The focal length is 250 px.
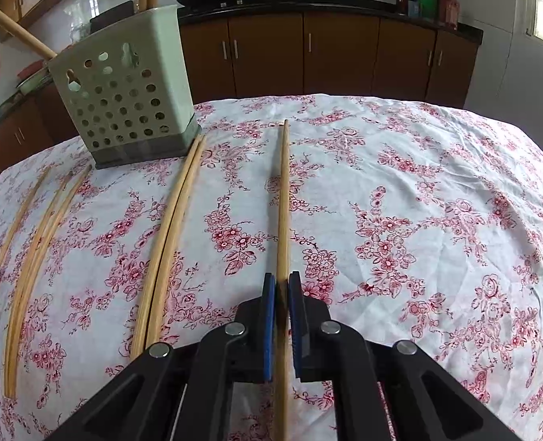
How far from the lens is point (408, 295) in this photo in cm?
11.8

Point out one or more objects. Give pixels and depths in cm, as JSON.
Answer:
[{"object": "pale green perforated holder", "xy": [122, 95], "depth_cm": 16.6}]

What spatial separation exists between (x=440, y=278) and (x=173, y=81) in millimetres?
246

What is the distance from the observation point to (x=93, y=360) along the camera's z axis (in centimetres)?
10.0

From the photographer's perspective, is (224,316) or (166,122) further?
(166,122)

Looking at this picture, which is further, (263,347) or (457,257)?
(457,257)

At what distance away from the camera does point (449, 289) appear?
0.115m

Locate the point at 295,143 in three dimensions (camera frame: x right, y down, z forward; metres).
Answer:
(0.022, -0.072, 0.222)

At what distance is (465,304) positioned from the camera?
4.21 inches

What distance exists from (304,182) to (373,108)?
0.592ft

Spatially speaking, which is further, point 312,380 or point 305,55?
point 305,55

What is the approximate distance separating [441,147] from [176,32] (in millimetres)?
289

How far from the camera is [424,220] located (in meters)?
0.153

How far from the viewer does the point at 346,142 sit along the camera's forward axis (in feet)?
0.726

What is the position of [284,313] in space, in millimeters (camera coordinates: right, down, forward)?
(6, 44, 112)

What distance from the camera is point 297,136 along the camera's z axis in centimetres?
23.0

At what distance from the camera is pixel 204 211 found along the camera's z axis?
0.562ft

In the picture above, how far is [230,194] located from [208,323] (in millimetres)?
97
